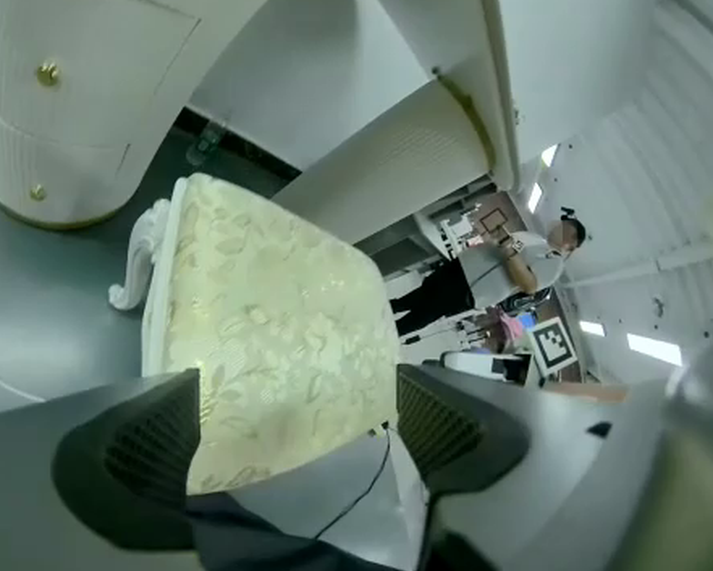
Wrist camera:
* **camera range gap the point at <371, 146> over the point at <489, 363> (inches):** 10.9
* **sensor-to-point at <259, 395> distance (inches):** 6.0
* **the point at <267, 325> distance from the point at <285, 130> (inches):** 34.5
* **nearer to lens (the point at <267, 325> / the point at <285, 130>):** point at <267, 325>
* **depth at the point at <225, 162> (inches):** 28.7
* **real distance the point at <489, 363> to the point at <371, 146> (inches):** 21.2
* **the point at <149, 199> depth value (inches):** 18.2
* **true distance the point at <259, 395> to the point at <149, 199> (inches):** 24.9
